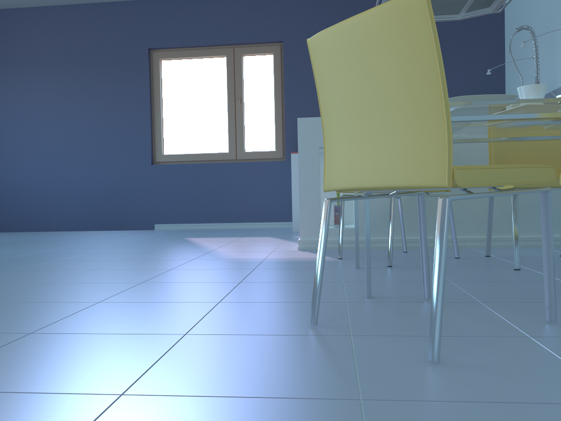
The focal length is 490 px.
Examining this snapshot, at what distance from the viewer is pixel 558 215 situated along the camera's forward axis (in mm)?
2799

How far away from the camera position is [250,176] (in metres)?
5.20

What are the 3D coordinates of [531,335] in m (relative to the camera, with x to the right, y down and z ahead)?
(0.56, 0.28, 1.08)

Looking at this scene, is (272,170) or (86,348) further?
(272,170)

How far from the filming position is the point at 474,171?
3.19 ft

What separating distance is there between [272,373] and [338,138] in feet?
1.82

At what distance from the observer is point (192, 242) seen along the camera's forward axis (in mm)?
3645

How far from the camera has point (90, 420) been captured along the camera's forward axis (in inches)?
27.9

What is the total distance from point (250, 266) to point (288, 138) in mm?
3052

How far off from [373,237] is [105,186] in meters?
3.52

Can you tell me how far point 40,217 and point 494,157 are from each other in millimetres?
4860

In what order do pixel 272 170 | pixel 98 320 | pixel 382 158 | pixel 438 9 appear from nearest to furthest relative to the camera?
pixel 382 158
pixel 98 320
pixel 438 9
pixel 272 170

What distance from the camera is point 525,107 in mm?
1491

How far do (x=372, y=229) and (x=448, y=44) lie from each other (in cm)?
296

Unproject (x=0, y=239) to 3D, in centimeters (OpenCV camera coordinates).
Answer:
(-251, 26, 436)

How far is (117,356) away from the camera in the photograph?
39.2 inches

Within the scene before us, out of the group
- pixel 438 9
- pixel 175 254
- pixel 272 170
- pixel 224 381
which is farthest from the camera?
pixel 272 170

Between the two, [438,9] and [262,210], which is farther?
[262,210]

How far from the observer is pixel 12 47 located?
17.8 ft

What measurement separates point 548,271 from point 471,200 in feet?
5.78

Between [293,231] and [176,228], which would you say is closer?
[293,231]

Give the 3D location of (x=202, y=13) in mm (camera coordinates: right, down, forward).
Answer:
(-836, -2109, 5203)

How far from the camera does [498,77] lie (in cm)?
491
